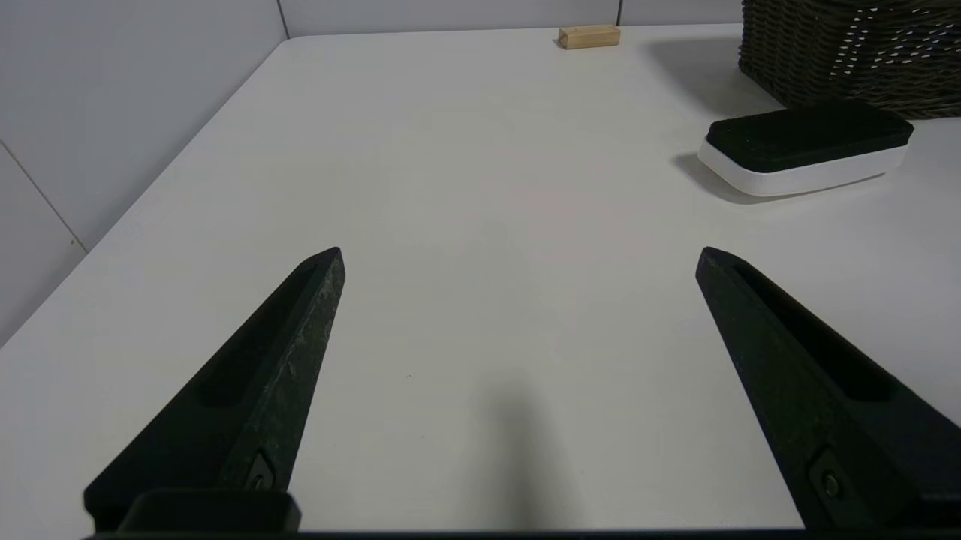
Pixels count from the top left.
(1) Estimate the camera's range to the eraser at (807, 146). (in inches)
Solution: 11.9in.
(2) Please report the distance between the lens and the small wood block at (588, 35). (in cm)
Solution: 51.4cm.
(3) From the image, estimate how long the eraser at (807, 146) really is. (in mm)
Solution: 130mm.
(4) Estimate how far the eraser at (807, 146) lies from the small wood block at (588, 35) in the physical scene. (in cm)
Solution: 28.5cm.
